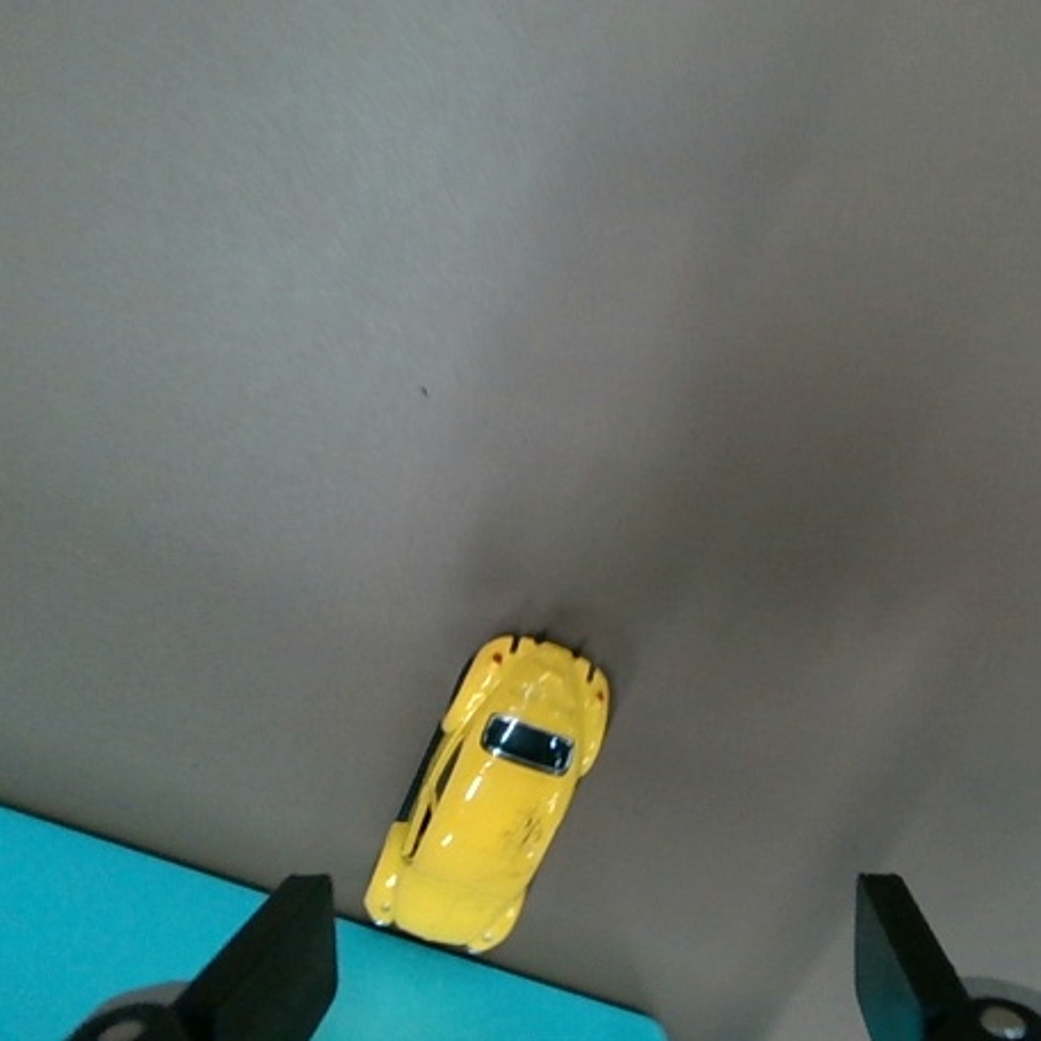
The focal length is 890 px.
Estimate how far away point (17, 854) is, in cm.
25.2
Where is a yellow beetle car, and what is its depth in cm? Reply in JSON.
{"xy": [521, 731], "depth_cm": 24.6}
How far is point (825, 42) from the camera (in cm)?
22.9
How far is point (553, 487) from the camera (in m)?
0.257
